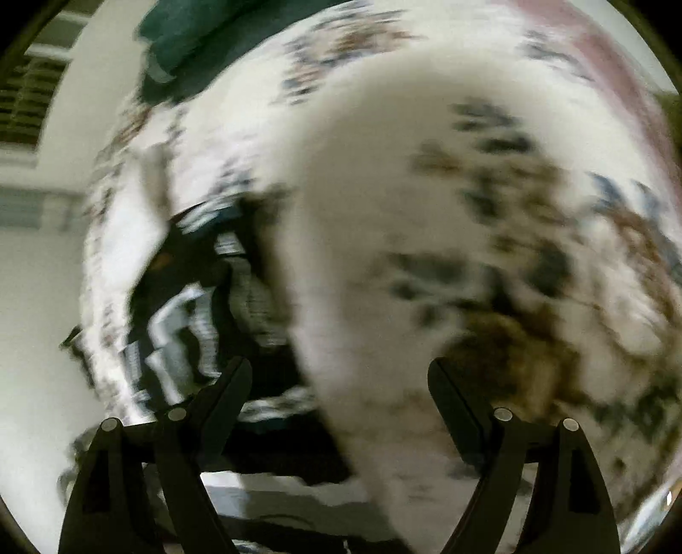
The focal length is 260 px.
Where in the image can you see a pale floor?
(33,383)

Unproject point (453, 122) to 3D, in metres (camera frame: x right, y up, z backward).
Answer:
(0.098, 0.138, -0.174)

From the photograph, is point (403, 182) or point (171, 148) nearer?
point (403, 182)

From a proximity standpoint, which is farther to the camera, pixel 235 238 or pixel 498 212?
pixel 235 238

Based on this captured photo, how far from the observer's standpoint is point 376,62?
0.19m

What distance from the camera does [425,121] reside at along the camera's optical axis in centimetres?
18.3

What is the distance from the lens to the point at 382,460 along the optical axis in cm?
20.7

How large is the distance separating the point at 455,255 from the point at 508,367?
0.10 meters

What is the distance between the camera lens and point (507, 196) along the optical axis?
0.16 meters

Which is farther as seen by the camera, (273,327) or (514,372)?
(273,327)

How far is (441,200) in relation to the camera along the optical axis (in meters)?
0.18

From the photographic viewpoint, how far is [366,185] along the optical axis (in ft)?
0.68

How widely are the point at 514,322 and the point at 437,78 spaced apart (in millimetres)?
225

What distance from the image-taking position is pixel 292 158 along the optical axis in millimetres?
235

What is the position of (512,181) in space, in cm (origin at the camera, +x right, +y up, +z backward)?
(13.6, 8.1, -15.9)

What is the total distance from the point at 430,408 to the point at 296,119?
0.995ft

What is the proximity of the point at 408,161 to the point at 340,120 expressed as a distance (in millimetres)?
81

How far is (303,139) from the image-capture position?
23.0 centimetres
